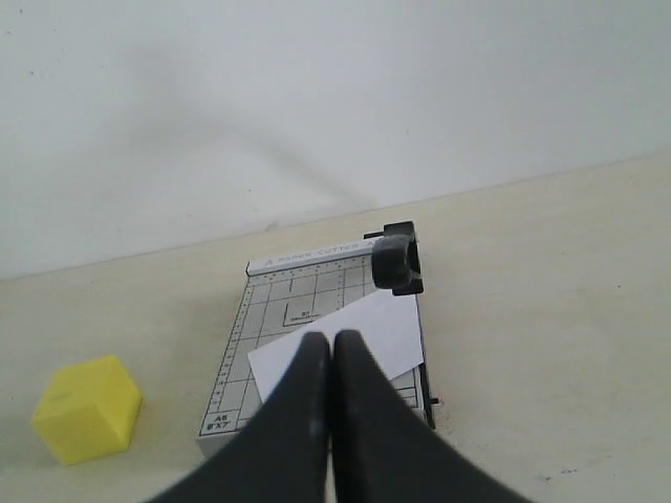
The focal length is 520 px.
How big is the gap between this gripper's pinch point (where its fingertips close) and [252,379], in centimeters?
34.7

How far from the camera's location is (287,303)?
52.4cm

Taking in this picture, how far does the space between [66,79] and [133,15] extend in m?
0.130

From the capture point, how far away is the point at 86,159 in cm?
71.2

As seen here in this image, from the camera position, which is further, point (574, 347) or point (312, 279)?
point (312, 279)

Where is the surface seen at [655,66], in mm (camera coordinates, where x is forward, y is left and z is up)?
(566, -349, 177)

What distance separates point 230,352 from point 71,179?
0.411 metres

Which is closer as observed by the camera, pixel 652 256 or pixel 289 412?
pixel 289 412

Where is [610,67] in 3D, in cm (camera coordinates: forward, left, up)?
(57.1, -30.3, 17.7)

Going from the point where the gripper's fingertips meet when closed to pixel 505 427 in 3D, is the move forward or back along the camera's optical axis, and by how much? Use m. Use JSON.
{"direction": "forward", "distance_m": 0.264}

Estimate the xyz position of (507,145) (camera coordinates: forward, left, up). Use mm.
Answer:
(633, -213, 103)

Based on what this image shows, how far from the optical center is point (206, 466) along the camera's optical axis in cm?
6.7

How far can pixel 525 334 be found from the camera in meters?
0.451

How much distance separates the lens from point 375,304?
483 mm

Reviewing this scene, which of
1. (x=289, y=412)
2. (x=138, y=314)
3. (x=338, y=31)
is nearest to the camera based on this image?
(x=289, y=412)

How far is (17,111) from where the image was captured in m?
0.683

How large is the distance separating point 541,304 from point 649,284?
92 mm

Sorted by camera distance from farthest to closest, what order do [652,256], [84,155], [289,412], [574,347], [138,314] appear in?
1. [84,155]
2. [138,314]
3. [652,256]
4. [574,347]
5. [289,412]

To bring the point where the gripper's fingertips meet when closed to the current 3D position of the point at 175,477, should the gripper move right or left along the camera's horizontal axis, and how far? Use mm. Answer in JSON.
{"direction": "left", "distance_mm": 129}

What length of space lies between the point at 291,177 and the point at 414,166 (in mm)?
163

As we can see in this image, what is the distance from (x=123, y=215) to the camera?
0.756 meters

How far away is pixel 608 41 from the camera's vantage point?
1.826ft

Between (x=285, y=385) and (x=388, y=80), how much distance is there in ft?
1.825

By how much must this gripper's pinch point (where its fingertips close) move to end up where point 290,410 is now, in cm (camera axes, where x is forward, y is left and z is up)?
(-3.8, 0.6, 0.3)

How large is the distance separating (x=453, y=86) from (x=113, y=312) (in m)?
0.509

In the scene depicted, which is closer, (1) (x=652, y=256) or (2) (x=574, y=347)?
(2) (x=574, y=347)

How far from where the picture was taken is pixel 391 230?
574mm
